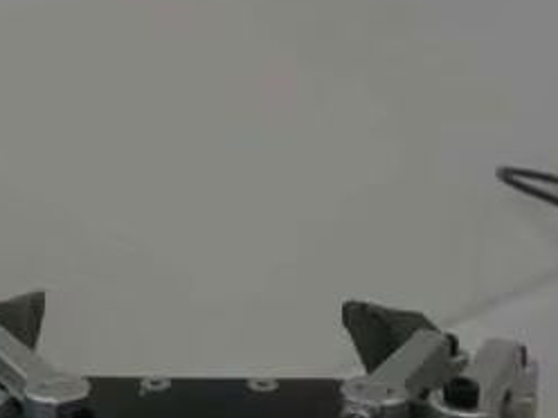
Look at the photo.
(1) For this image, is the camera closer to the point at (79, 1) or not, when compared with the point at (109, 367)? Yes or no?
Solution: Yes.
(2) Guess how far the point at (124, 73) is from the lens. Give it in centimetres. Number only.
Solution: 62.6
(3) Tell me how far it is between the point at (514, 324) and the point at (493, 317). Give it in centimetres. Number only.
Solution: 2.1
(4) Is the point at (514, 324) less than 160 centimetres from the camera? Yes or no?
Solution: Yes.
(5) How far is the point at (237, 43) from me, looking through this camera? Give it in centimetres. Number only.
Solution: 62.9
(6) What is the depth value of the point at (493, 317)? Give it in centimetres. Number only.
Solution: 71.7
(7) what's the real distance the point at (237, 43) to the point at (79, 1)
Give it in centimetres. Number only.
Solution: 14.1
